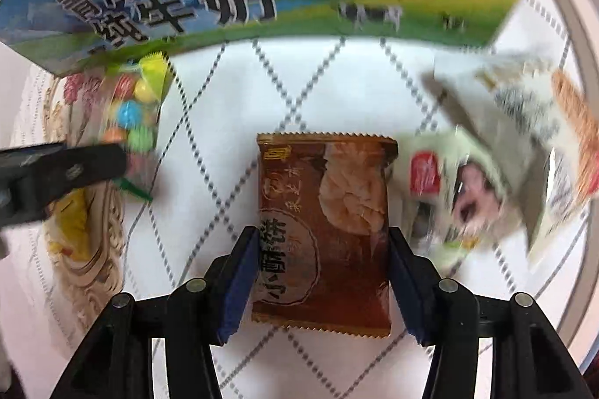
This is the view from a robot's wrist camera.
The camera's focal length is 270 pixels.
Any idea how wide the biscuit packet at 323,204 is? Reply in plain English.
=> Close to 4.9 cm.
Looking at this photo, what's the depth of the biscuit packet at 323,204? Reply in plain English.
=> I'd estimate 10.0 cm.
